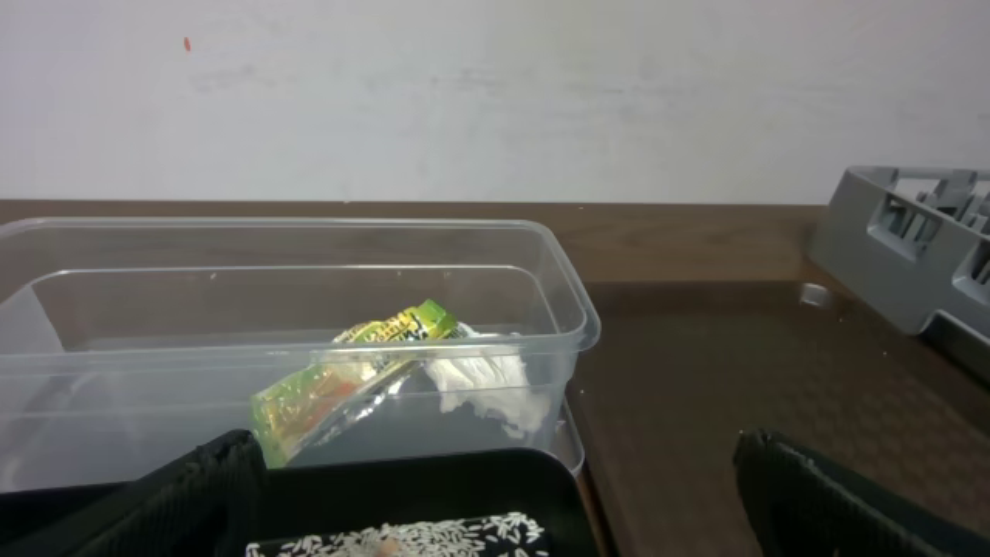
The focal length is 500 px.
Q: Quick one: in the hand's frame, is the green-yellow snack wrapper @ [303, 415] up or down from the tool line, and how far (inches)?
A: down 3.7
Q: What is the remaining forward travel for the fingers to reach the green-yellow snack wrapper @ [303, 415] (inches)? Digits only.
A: 4.6
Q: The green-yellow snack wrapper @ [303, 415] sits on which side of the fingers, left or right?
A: left
